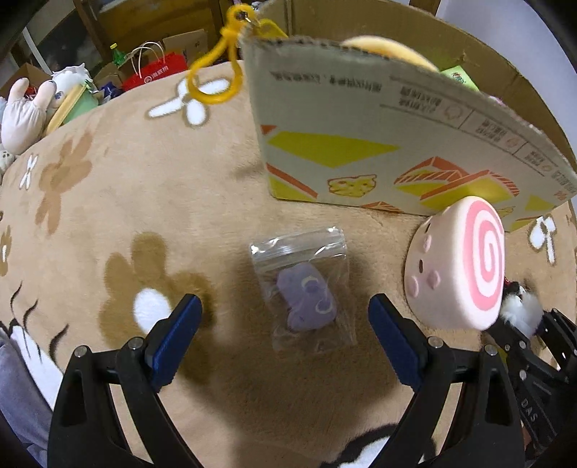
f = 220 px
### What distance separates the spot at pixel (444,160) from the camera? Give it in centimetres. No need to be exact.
8 cm, roughly.

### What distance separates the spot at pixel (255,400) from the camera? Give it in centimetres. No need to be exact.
11 cm, roughly.

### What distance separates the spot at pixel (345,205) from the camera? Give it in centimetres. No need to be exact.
15 cm, roughly.

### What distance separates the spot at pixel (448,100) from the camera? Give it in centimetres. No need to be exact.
5 cm, roughly.

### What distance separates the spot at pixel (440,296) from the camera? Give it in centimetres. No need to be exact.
9 cm, roughly.

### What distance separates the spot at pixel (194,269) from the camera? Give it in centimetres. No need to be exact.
14 cm, roughly.

